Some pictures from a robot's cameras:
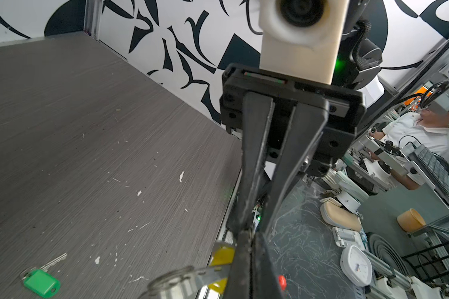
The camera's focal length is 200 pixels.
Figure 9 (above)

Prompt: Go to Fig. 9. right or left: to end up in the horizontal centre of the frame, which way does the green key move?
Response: right

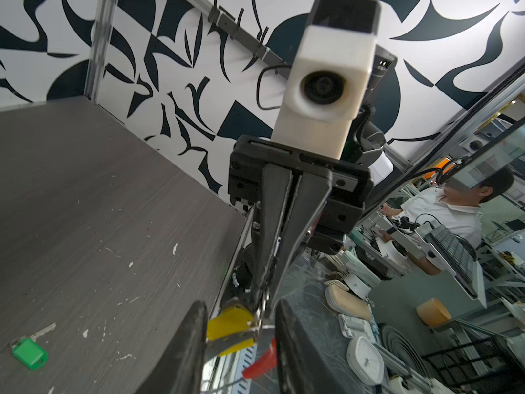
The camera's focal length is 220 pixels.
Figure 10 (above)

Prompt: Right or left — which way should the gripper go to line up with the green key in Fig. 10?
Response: left

